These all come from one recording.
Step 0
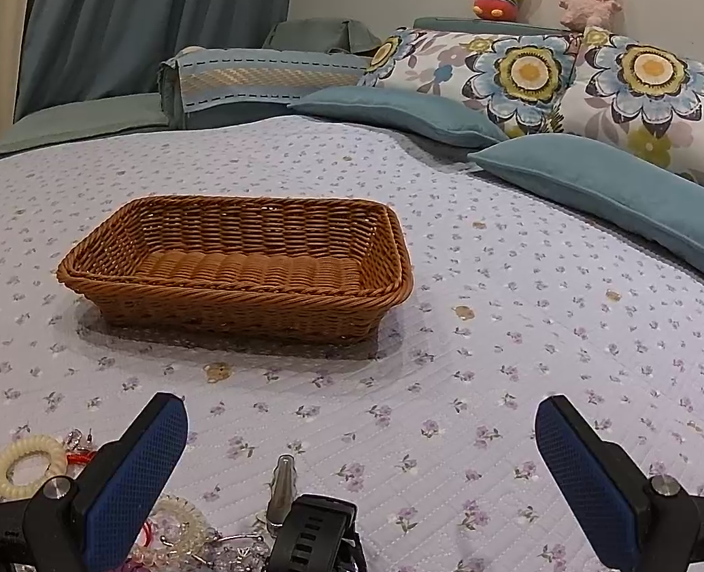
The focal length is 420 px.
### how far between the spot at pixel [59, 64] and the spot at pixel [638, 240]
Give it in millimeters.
2464 mm

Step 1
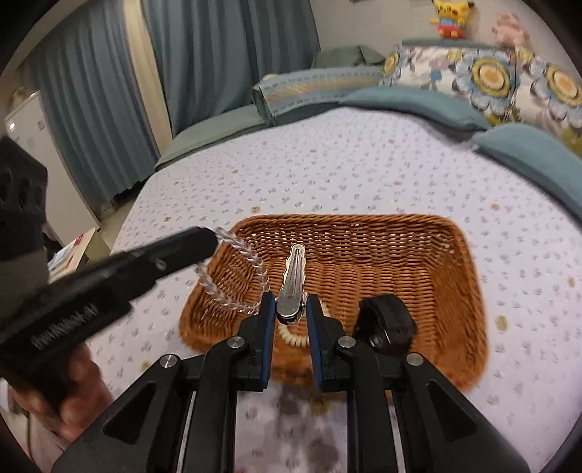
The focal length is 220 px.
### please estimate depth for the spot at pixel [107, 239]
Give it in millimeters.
1583 mm

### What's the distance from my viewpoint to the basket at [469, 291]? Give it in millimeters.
149 mm

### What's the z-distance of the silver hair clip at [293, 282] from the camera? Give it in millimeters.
135 mm

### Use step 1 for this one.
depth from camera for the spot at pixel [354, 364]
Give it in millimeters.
68 mm

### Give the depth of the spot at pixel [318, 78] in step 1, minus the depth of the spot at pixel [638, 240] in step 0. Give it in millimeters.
290 mm

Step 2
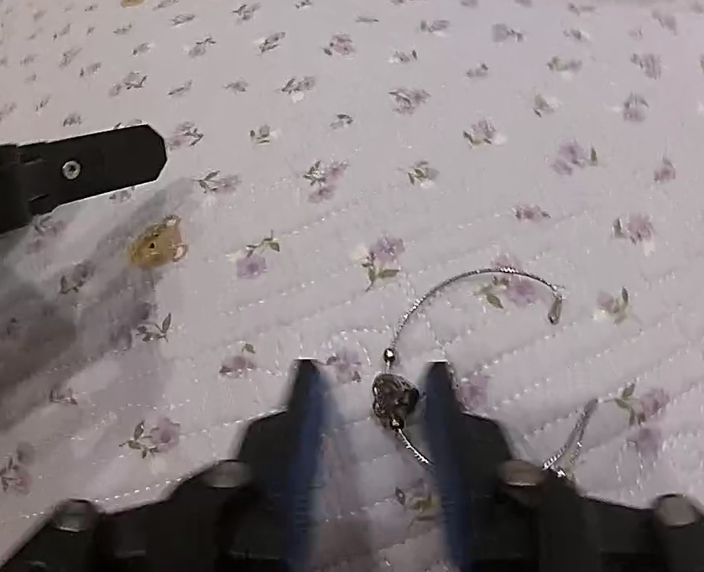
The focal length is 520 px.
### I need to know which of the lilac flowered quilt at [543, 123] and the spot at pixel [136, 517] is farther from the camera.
The lilac flowered quilt at [543, 123]

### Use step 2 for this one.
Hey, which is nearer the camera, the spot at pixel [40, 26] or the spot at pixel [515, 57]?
The spot at pixel [515, 57]

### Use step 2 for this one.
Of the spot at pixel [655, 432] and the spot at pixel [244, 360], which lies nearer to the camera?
The spot at pixel [655, 432]

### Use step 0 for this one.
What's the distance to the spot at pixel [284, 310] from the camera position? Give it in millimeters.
292 mm

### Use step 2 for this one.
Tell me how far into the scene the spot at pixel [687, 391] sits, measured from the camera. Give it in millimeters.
114 mm

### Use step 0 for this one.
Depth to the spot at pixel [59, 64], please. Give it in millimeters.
1543 mm

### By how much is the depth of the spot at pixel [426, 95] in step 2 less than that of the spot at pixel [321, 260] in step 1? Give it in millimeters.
94 mm

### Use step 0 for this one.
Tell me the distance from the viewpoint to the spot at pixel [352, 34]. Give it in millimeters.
1664 mm

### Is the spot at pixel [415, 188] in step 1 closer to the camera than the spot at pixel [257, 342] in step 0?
No

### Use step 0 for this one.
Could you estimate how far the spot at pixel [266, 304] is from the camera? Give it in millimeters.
274 mm

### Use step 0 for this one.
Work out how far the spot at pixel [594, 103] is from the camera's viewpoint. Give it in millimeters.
756 mm

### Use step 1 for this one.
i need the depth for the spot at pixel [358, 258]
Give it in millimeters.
270 mm

